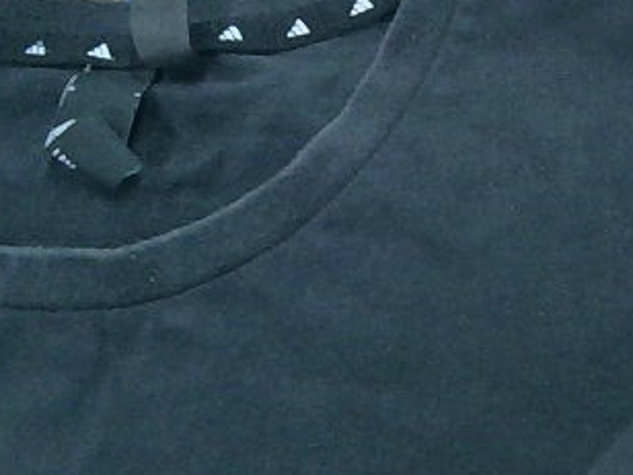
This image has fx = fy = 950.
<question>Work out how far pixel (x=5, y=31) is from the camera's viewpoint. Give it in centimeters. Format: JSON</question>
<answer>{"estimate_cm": 28.3}</answer>
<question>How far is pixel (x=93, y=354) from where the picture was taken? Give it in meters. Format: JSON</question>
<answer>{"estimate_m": 0.244}</answer>
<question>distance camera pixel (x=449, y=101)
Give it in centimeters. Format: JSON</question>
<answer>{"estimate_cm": 25.6}</answer>
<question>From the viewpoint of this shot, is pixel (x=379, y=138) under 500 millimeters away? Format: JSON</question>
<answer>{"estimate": true}</answer>
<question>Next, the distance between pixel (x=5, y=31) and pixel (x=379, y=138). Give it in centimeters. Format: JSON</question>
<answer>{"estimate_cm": 11.8}</answer>
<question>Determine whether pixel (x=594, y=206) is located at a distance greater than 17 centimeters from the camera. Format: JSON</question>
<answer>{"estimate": true}</answer>
